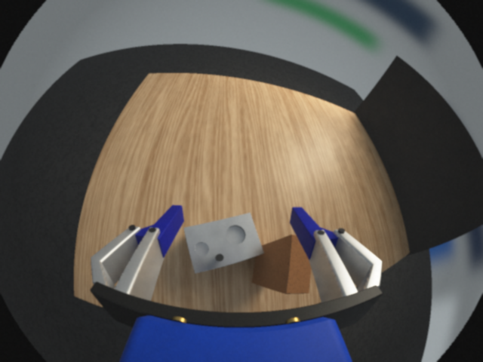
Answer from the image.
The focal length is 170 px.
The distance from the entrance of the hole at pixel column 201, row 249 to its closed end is 4mm.
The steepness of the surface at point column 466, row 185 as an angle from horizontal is 90°.
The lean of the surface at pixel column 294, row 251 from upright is 89°.
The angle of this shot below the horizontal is 59°.
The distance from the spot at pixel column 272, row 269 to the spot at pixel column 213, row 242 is 103mm.
